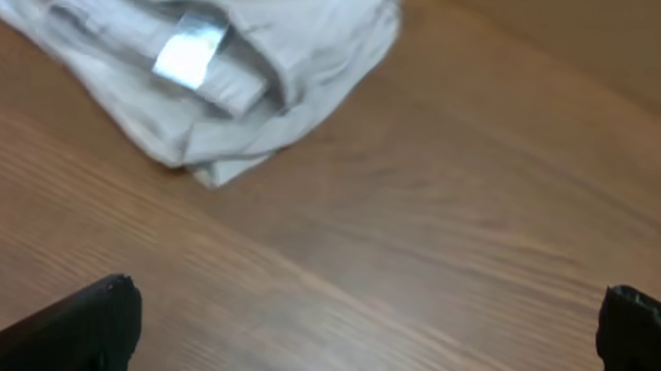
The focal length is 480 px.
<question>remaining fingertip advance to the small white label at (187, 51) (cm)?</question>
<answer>Roughly 30.4 centimetres ahead of the tips.</answer>
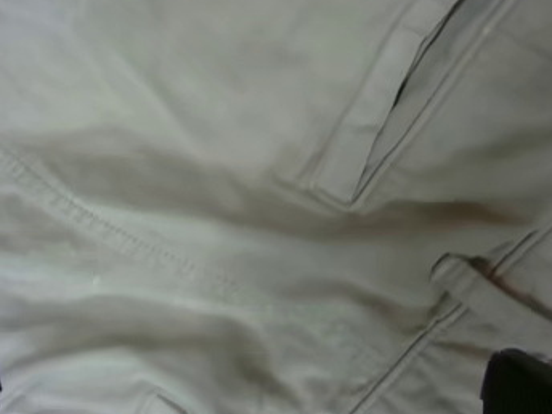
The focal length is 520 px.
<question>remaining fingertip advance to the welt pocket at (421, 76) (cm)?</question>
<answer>Roughly 11.2 centimetres ahead of the tips.</answer>
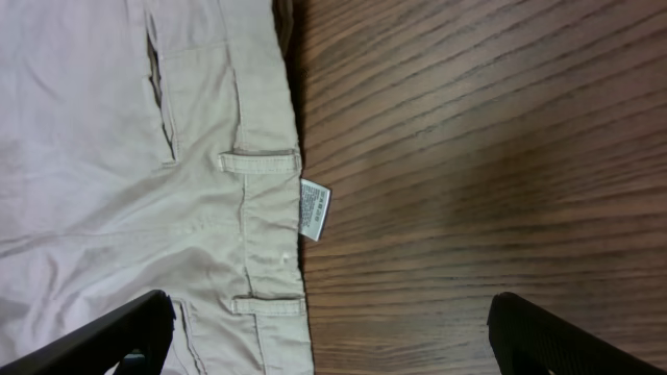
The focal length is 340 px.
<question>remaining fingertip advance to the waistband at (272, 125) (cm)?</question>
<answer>Roughly 13.8 centimetres ahead of the tips.</answer>
